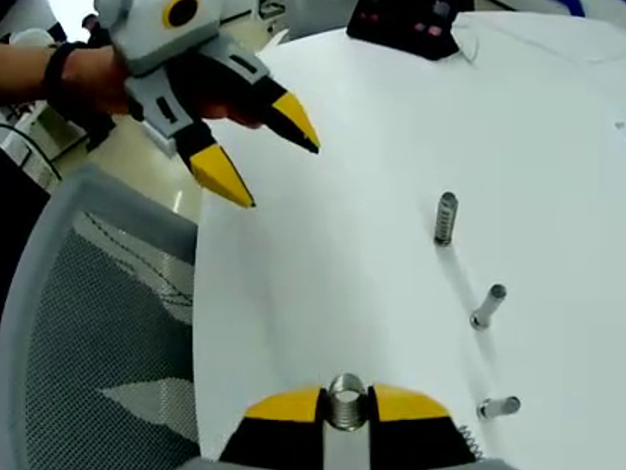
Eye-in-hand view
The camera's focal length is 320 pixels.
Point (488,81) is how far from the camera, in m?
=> 0.381 meters
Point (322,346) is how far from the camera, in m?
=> 0.241 meters
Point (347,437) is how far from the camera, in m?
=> 0.196 meters
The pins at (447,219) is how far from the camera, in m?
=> 0.229 meters
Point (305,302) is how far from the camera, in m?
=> 0.266 meters
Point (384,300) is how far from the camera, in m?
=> 0.248 meters
